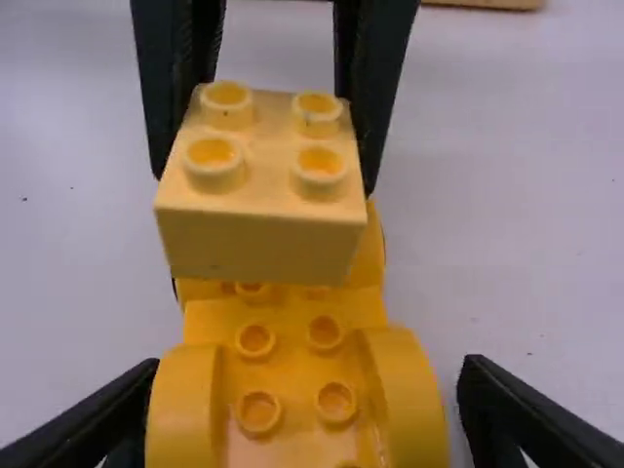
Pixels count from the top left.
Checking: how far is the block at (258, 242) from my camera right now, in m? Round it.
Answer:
0.06 meters
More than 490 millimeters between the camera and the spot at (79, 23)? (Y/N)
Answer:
N
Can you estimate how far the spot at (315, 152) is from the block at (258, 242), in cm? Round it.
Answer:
2 centimeters
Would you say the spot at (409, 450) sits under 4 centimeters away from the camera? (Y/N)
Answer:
N
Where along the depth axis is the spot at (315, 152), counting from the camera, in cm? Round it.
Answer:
7 centimeters
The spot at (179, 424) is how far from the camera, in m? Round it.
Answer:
0.06 meters
